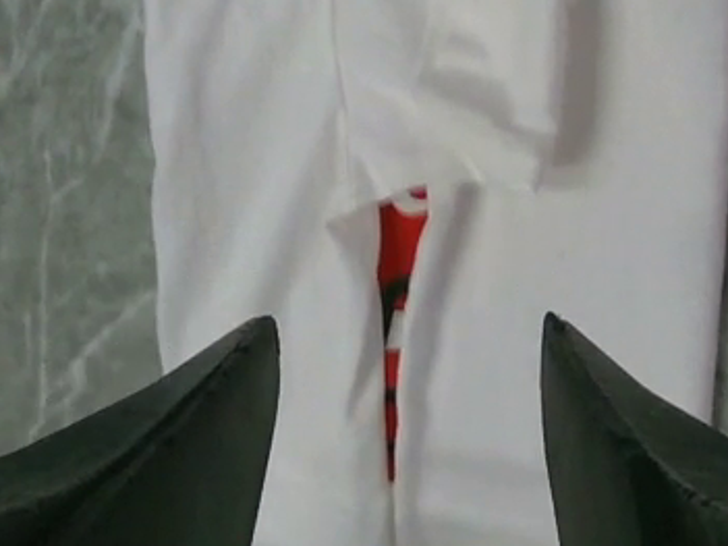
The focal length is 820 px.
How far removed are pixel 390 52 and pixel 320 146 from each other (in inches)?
2.13

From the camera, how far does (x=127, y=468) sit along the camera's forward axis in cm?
8.4

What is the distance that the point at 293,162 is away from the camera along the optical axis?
34.6 cm

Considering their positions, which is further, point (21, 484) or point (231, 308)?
point (231, 308)

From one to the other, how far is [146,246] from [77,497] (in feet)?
1.127

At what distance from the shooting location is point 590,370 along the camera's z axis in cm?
11.2

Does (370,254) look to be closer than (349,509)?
Yes

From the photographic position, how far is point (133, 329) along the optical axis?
0.426 meters

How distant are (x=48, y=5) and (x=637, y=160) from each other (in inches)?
11.55

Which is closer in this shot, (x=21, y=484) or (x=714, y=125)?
(x=21, y=484)

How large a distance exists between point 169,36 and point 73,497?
0.991 feet

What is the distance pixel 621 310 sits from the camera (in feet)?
0.947

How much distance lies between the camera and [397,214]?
32.7 cm

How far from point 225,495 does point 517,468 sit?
23.2cm

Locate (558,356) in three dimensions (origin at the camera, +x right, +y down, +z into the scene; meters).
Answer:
(0.030, 0.013, 0.124)

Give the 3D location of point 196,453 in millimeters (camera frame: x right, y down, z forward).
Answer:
(-20, 22, 102)

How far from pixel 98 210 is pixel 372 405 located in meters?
0.173

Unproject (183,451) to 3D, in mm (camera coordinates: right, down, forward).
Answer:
(-21, 20, 97)

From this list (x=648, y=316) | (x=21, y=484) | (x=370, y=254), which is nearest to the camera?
(x=21, y=484)

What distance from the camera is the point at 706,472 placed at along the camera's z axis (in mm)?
77

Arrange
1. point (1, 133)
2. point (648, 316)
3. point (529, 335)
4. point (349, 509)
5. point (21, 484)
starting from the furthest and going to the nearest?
point (1, 133) → point (349, 509) → point (529, 335) → point (648, 316) → point (21, 484)

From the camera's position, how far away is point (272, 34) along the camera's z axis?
0.329 metres

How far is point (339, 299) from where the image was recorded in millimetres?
353
